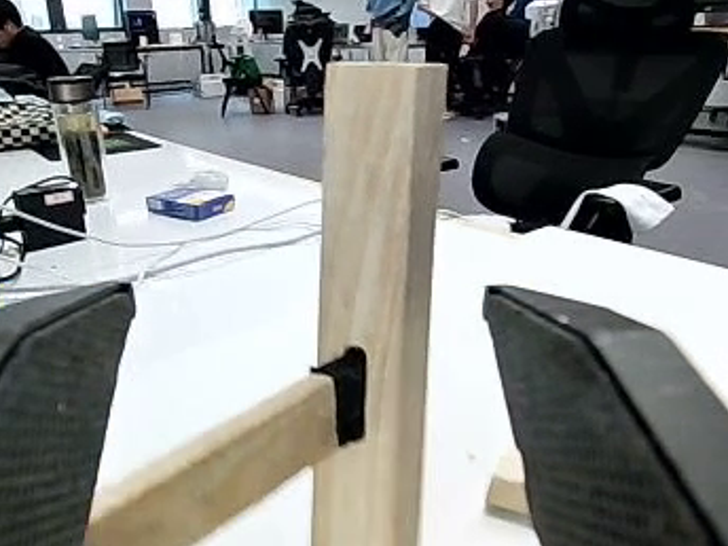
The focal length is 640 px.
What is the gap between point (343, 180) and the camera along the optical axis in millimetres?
201

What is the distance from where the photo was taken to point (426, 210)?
7.69 inches

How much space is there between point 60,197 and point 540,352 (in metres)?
0.778

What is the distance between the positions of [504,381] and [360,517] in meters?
0.134

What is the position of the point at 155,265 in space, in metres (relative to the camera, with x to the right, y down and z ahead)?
(-0.231, -0.008, 0.689)

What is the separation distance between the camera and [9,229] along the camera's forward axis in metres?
0.729

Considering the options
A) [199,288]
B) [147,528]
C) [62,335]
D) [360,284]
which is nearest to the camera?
[62,335]

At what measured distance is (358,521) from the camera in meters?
0.212

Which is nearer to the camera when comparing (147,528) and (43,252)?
(147,528)

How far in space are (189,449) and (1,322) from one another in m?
0.091

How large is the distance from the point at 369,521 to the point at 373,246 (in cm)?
8.9

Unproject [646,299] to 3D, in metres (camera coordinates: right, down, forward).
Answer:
(0.242, 0.022, 0.583)

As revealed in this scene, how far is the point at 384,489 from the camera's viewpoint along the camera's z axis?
20.6 centimetres

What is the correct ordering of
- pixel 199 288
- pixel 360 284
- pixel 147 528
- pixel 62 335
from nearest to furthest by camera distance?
pixel 62 335 → pixel 147 528 → pixel 360 284 → pixel 199 288

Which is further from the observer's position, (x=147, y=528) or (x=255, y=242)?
(x=255, y=242)

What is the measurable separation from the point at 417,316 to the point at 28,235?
68.3 cm

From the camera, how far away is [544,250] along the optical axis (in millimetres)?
706

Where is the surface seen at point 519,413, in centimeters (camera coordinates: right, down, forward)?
(2.1, 1.9, 9.0)

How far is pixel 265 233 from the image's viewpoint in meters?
0.775

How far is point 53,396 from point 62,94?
0.937 metres

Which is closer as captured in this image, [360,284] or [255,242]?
[360,284]

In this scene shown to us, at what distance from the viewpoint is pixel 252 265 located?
0.685 m

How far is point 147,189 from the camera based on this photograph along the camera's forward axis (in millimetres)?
990
